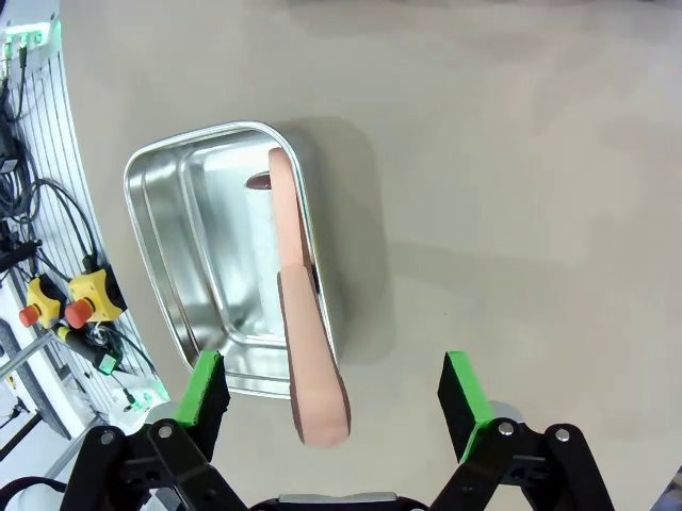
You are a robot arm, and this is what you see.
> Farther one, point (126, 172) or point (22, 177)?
point (22, 177)
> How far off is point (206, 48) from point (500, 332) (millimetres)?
288 mm
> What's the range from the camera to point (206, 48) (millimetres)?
230 mm
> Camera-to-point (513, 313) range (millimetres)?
249 mm
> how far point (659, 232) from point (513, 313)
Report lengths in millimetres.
120 mm
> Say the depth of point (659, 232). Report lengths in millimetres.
196 mm
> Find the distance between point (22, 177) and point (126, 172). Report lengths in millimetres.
549 mm
